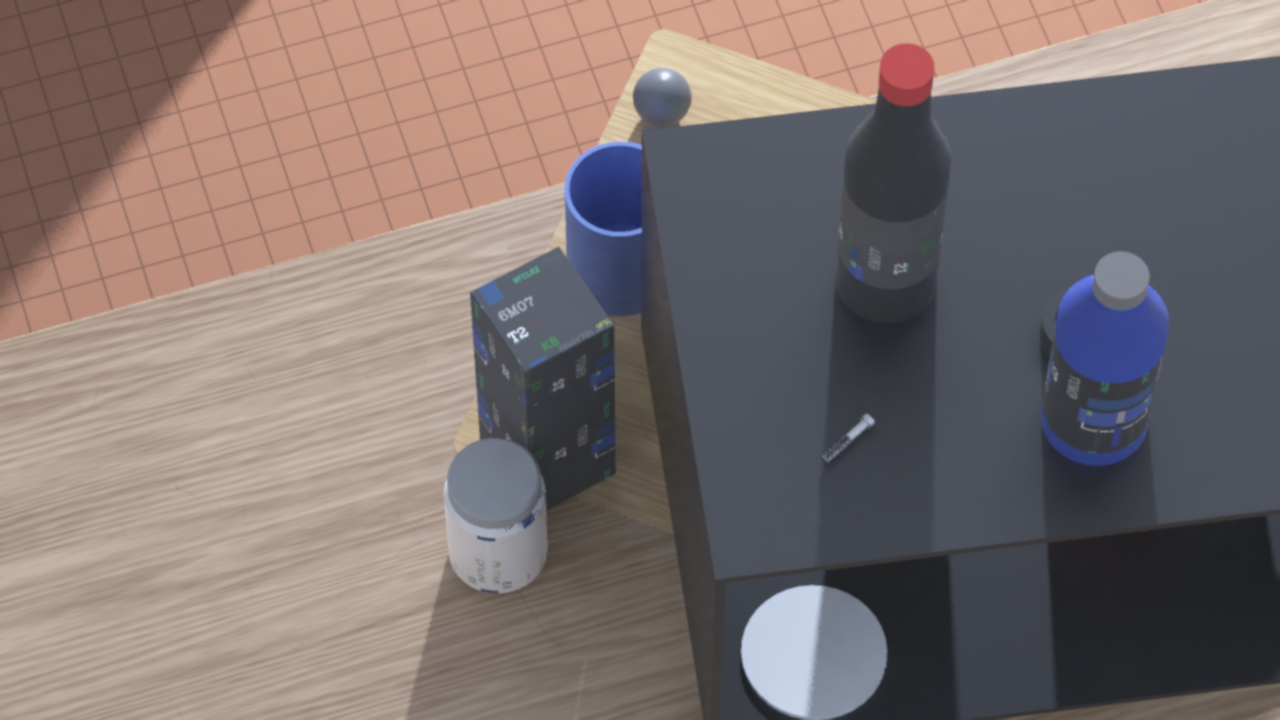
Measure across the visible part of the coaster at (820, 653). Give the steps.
True span ≈ 9.1 cm
Edge pixels: (741, 653), (886, 653)
Span in pixels = 886 - 741 = 145 px
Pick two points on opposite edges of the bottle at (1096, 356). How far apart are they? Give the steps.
True span ≈ 6.1 cm
Edge pixels: (1052, 347), (1159, 369)
Span in pixels = √((1159 - 1052)² + (369 - 347)²) = 109 px
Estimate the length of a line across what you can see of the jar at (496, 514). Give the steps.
True span ≈ 6.2 cm
Edge pixels: (446, 517), (545, 513)
Span in pixels = √((545 - 446)² + (517 - 513)²) = 99 px
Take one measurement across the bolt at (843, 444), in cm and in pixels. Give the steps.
True span ≈ 3.8 cm
Edge pixels: (826, 462), (871, 417)
Span in pixels = √((871 - 826)² + (462 - 417)²) = 64 px
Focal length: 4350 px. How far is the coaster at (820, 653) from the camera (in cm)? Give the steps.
Distance from the camera = focal length · true span / span in pixels = 4350 · 9.1 / 145 = 273.0 cm
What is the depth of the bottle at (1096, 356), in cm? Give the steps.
Distance from the camera = focal length · true span / span in pixels = 4350 · 6.1 / 109 = 243.4 cm
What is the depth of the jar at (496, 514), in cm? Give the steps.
Distance from the camera = focal length · true span / span in pixels = 4350 · 6.2 / 99 = 272.4 cm
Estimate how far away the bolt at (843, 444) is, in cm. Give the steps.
Distance from the camera = focal length · true span / span in pixels = 4350 · 3.8 / 64 = 258.3 cm
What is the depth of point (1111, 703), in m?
2.71
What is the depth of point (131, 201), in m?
3.71
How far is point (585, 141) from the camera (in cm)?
374.2
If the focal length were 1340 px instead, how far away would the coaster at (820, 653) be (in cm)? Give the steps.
Distance from the camera = focal length · true span / span in pixels = 1340 · 9.1 / 145 = 84.1 cm
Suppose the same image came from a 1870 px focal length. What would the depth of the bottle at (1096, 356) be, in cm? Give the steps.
Distance from the camera = focal length · true span / span in pixels = 1870 · 6.1 / 109 = 104.7 cm
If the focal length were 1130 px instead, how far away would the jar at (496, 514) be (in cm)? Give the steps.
Distance from the camera = focal length · true span / span in pixels = 1130 · 6.2 / 99 = 70.8 cm
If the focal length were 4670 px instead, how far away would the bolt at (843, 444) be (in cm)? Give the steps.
Distance from the camera = focal length · true span / span in pixels = 4670 · 3.8 / 64 = 277.3 cm
